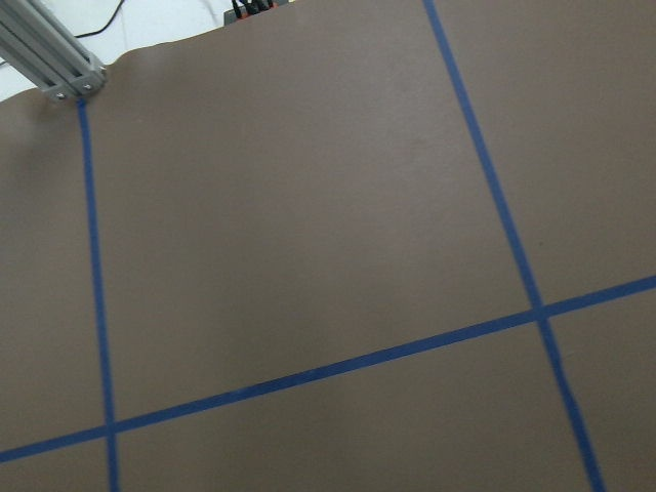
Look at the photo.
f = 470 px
1. In this image, which is closer: the surface at (46, 57) or the surface at (380, 402)?
The surface at (380, 402).
2. So which is further, the surface at (479, 436) or the surface at (103, 119)?
The surface at (103, 119).
3. Can you tell how far the surface at (104, 345) is from the camera in mm?
About 444 mm.
4. Estimate depth: the surface at (473, 129). (in mm)
About 456 mm.
5. Tell me if the surface at (503, 414) is nearer to the camera than 200 mm. Reply YES or NO.
NO.
